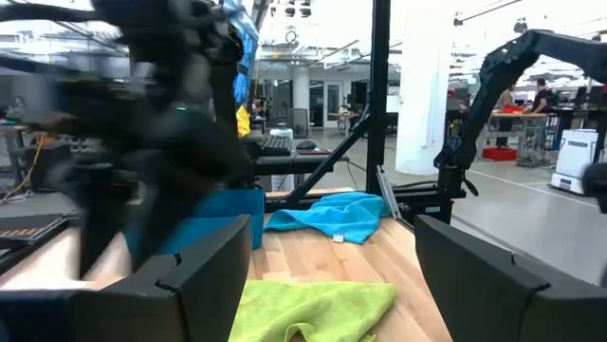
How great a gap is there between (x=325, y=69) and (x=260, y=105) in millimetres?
1192

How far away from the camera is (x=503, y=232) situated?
256.9 cm

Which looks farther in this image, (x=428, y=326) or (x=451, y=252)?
(x=428, y=326)

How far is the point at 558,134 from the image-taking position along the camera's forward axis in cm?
430.2

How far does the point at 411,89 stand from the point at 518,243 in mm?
2222

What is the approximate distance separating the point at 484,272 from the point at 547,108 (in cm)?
566.4

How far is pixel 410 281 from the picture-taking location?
483mm

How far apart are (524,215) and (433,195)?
2.710 meters

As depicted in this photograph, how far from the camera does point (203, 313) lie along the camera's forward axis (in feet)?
0.221

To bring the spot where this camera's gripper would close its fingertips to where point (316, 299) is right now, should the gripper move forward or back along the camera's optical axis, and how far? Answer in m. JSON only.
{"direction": "forward", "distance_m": 0.290}

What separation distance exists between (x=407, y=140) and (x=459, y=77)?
1909 millimetres

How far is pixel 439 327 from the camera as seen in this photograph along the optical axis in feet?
1.257

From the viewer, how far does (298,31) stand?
15.319 feet

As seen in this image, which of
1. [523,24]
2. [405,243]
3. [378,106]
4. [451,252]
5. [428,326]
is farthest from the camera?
[523,24]

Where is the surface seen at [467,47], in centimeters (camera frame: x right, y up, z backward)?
(260.5, 205.5, -492.8)

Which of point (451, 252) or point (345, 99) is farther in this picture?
point (345, 99)

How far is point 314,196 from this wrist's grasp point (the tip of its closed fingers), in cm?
71.6

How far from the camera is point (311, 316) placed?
379mm

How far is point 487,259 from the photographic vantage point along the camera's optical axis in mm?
70

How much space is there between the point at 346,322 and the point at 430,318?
0.371ft

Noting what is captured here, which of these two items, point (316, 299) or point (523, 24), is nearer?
point (316, 299)

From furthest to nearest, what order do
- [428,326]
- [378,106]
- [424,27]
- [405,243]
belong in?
[424,27], [378,106], [405,243], [428,326]

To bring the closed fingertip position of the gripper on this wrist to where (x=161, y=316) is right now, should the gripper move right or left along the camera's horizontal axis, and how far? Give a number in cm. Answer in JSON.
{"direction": "left", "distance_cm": 3.4}

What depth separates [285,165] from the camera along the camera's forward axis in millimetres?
981

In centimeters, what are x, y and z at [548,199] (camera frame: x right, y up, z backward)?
(264.2, -28.1, -330.9)

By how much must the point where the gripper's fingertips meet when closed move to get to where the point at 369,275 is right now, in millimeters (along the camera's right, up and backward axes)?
(93, -145, -390)

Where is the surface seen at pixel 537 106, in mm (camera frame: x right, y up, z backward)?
(3478, 1011, -4570)
